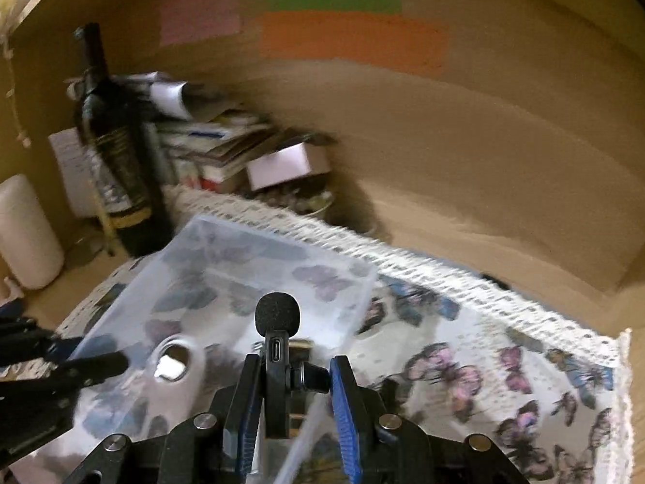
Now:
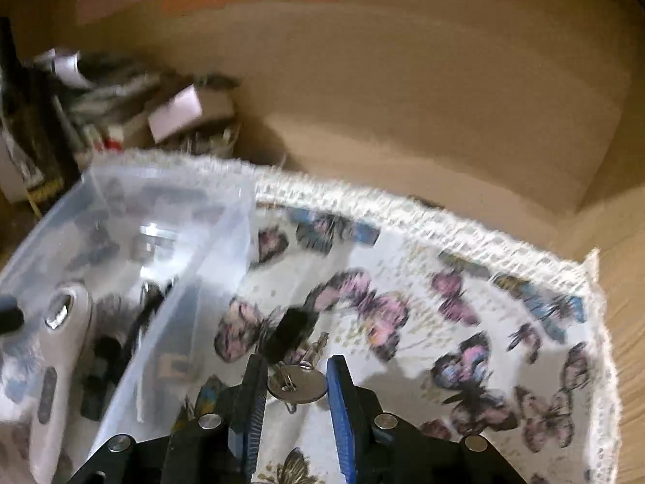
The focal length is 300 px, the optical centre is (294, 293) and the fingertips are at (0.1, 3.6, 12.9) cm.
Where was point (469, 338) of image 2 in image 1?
[524, 405]
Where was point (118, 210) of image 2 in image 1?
[217, 258]
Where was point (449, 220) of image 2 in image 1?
[517, 300]
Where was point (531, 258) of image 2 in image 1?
[576, 334]
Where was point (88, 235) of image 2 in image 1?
[181, 277]
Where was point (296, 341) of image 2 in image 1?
[395, 406]
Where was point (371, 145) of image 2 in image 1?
[453, 220]
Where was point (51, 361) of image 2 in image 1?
[161, 410]
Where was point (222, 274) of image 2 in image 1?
[329, 338]
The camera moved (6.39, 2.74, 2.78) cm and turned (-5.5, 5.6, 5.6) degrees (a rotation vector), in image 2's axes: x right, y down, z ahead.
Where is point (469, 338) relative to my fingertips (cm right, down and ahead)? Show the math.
In image 1: (524, 405)
Lens distortion: too large to triangulate
Depth by eye ≈ 19.7 cm
Right of the camera ≈ 13.3 cm
Down from the camera ≈ 3.5 cm
From the fingertips = (right, down, depth) − fingertips = (13.3, 3.5, 19.7) − (0.1, 3.6, 12.9) = (13.2, -0.1, 6.8) cm
Between the fingers? no
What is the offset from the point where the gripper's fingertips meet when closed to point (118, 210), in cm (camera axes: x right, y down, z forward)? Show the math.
In image 1: (217, 258)
Lens distortion: too large to triangulate
Depth by eye ≈ 23.8 cm
Right of the camera ≈ -16.4 cm
Down from the camera ≈ -7.7 cm
From the fingertips = (right, down, depth) − fingertips = (-16.4, -7.7, 23.8) − (0.1, 3.6, 12.9) = (-16.5, -11.3, 10.9) cm
Between the fingers? no
